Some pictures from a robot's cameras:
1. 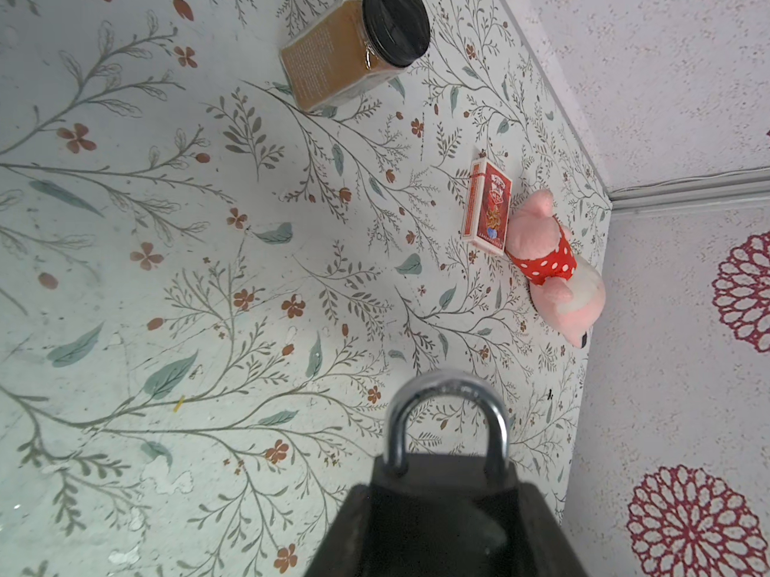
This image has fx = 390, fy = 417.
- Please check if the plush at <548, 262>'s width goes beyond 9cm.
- No
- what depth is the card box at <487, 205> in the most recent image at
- 43.8cm
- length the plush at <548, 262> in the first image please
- 17.2cm
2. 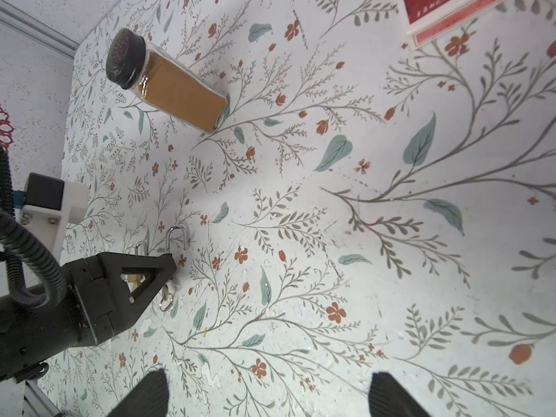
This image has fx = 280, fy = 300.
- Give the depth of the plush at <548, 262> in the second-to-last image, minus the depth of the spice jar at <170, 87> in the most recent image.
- 20.7cm
